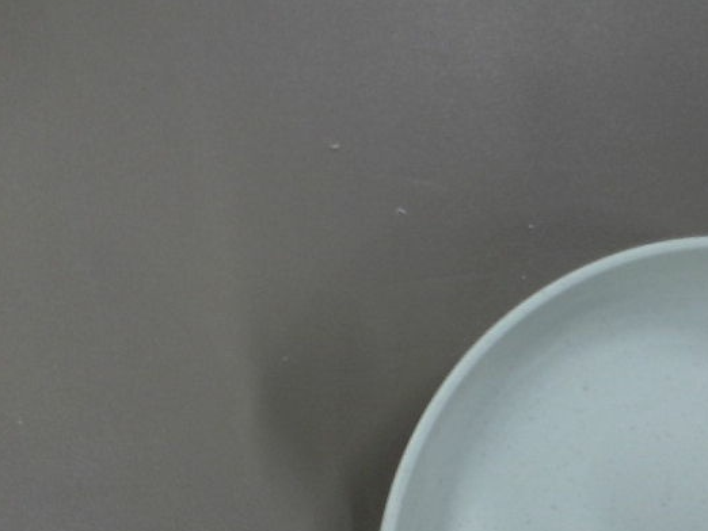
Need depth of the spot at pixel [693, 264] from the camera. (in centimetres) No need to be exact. I'd estimate 16 cm.
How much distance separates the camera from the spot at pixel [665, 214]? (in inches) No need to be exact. Its depth is about 7 in.
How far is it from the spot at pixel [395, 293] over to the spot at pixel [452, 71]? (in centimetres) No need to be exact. Just about 7 cm.
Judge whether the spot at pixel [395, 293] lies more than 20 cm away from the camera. No
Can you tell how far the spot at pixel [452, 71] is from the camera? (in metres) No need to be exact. About 0.18 m.
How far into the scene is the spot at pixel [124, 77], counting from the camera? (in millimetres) 161 mm from the camera.
